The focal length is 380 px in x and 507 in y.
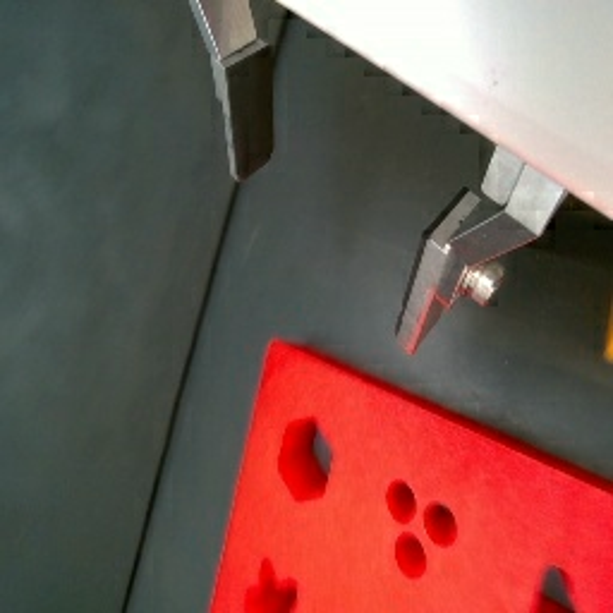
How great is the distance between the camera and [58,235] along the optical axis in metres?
0.278

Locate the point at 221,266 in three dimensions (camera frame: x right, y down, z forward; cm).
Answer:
(-6.7, -2.7, 32.4)

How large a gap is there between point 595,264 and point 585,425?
0.066 metres

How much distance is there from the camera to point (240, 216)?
32.0 cm

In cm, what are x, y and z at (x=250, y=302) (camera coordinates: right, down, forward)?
(-4.0, -0.4, 30.7)

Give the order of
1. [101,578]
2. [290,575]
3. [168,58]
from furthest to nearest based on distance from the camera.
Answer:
[101,578], [168,58], [290,575]

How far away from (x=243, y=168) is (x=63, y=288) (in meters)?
0.205

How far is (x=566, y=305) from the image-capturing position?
0.211 meters

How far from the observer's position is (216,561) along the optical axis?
0.299 m

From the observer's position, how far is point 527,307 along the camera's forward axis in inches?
8.64

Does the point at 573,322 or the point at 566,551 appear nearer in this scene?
the point at 566,551

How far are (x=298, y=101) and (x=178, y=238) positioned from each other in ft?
0.422

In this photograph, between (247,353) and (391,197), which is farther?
(247,353)

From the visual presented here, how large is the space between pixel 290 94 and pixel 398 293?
15.5 cm

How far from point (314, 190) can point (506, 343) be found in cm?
15.6

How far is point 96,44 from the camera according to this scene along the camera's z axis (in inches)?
10.60

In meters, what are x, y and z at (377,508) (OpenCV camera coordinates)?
(0.041, 0.080, 0.199)

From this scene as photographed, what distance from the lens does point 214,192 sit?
312 millimetres

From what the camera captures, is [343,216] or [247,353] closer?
[343,216]

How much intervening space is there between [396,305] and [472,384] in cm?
6.0

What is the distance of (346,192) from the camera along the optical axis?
0.278m

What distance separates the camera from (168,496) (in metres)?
0.328

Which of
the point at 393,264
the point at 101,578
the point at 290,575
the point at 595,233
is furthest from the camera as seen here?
the point at 101,578
